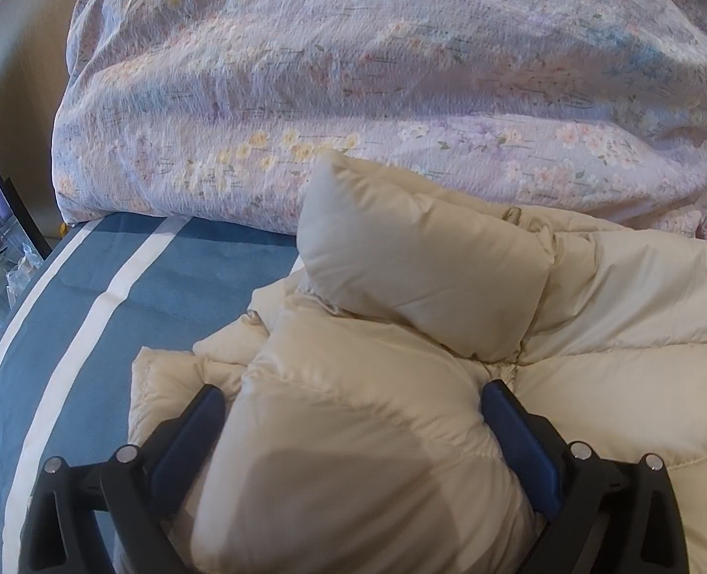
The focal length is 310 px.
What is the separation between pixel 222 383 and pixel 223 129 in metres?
0.14

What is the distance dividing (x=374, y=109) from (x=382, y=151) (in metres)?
0.02

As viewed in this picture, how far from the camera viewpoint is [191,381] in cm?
9.9

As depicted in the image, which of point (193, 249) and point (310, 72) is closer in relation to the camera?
point (310, 72)

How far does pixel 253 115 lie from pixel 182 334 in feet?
0.42

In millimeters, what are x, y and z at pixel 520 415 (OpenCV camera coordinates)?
(51, 38, 78)

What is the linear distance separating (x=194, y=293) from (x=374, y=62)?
15.7 centimetres

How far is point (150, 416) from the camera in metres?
0.08

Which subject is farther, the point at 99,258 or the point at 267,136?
the point at 99,258

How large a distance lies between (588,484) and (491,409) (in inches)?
1.81

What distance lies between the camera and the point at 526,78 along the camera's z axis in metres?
0.11

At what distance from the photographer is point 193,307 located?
0.514 feet

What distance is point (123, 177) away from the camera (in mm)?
176

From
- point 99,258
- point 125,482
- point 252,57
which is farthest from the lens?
point 99,258

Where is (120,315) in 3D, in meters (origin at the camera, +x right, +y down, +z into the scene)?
(-0.147, 0.016, 0.155)

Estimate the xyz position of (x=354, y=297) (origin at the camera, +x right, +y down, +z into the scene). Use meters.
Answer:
(0.000, 0.003, 0.098)

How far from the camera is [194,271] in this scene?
0.574 ft

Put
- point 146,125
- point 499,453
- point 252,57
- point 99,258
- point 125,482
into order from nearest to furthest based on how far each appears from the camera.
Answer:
1. point 125,482
2. point 499,453
3. point 252,57
4. point 146,125
5. point 99,258

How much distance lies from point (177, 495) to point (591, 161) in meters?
0.21

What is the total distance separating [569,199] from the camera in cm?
12.0

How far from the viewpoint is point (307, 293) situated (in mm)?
109

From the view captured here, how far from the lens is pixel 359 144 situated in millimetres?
147

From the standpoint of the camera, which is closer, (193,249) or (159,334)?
(159,334)
